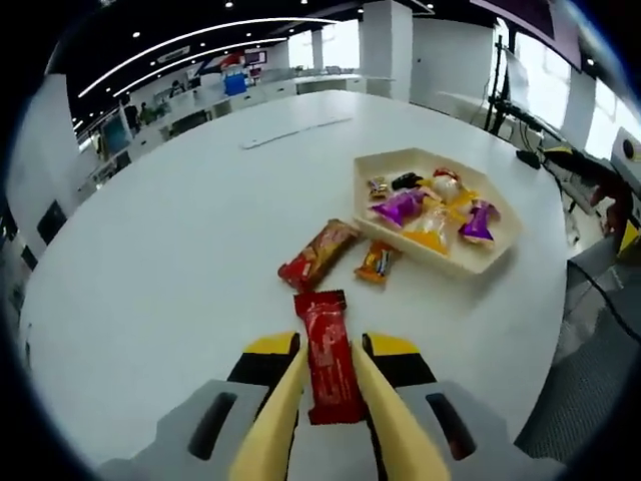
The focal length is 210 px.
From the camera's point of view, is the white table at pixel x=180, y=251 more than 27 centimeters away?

No.

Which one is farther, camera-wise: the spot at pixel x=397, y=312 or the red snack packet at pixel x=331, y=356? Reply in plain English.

In this photo, of the spot at pixel x=397, y=312 and the red snack packet at pixel x=331, y=356, the more distant one is the spot at pixel x=397, y=312.

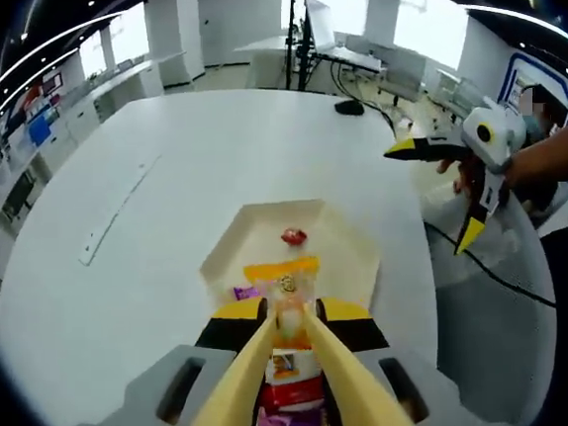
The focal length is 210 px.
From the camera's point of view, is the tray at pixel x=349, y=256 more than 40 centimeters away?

No.

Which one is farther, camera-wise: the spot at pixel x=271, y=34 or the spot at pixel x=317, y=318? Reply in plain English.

In this photo, of the spot at pixel x=271, y=34 and the spot at pixel x=317, y=318, the more distant one is the spot at pixel x=271, y=34.

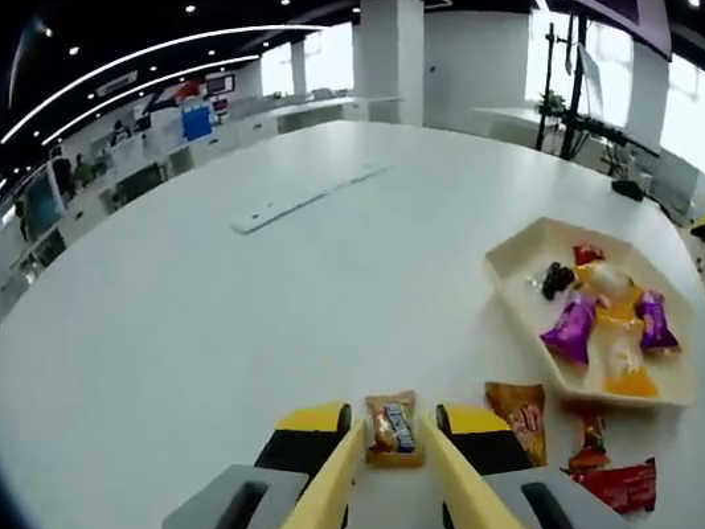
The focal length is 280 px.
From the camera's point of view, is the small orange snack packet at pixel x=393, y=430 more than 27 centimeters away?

No.

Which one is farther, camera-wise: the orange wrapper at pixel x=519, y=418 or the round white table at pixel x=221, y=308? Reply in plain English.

In this photo, of the orange wrapper at pixel x=519, y=418 and the round white table at pixel x=221, y=308, the more distant one is the round white table.

